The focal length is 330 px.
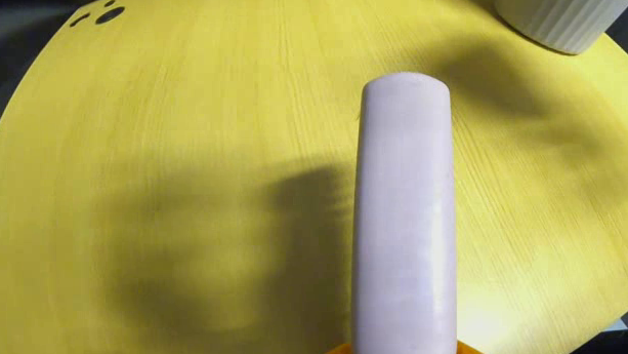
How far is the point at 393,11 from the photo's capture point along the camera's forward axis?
11.83 inches

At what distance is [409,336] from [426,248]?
0.115 ft

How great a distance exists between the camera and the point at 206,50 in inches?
10.76

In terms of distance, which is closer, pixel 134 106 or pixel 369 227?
pixel 369 227

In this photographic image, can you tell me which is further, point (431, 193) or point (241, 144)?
point (241, 144)

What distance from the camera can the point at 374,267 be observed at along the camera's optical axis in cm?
10.7

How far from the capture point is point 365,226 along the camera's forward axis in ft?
0.378

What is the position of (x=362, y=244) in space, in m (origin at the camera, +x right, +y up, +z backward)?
(0.017, -0.027, -0.113)

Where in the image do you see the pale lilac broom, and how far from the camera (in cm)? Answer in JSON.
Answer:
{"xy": [404, 229], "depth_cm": 10.9}

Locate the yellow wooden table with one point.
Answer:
(155, 178)

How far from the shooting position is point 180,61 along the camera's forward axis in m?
0.270

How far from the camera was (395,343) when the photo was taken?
94 mm

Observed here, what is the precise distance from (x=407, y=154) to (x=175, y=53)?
26.1 centimetres

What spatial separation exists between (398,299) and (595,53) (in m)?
0.470

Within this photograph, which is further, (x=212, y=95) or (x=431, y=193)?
(x=212, y=95)

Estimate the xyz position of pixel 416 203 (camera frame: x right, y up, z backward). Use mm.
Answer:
(36, -11, -112)

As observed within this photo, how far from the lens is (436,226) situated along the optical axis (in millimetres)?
108

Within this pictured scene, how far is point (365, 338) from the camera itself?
100 millimetres

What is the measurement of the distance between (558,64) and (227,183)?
369 millimetres
